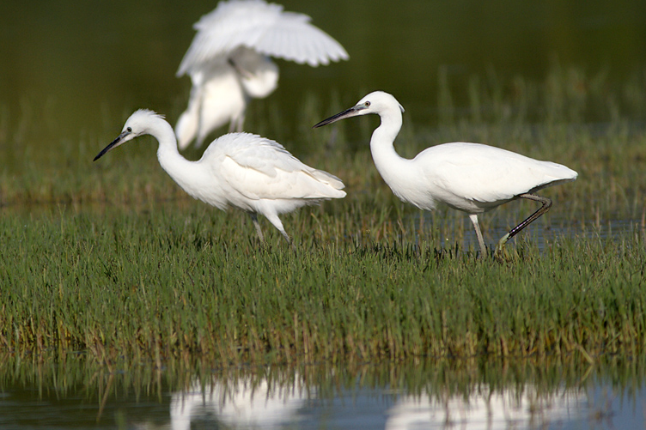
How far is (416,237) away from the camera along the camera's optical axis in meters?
20.0

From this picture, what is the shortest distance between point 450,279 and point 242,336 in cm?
150

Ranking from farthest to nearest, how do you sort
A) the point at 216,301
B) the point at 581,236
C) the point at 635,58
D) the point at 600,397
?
the point at 635,58, the point at 581,236, the point at 216,301, the point at 600,397

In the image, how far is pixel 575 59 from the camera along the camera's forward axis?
47.8 m

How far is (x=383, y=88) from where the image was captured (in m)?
43.1

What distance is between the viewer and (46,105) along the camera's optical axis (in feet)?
137

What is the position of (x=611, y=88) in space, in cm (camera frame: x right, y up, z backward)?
(499, 219, -4044)

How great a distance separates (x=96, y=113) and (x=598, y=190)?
1767 cm

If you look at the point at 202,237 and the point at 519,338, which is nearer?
the point at 519,338

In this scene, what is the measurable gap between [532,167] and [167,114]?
72.2 feet

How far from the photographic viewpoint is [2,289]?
608 inches

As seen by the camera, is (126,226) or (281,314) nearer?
(281,314)

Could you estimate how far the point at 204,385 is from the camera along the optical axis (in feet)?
41.7

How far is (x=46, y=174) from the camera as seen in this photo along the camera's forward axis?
94.8 ft

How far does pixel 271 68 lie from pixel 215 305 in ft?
50.3

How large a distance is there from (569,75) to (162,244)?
23.3m

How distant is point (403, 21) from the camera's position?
60.9m

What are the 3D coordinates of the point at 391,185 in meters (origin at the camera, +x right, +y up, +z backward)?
(0.49, 0.21, -16.72)

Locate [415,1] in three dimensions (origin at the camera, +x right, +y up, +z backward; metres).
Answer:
(2.78, 6.43, -70.13)

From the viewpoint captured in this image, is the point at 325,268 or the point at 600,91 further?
the point at 600,91

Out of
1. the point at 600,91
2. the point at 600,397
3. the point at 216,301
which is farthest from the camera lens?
the point at 600,91

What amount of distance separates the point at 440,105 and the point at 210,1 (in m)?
28.9

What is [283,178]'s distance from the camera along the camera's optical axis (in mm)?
17997
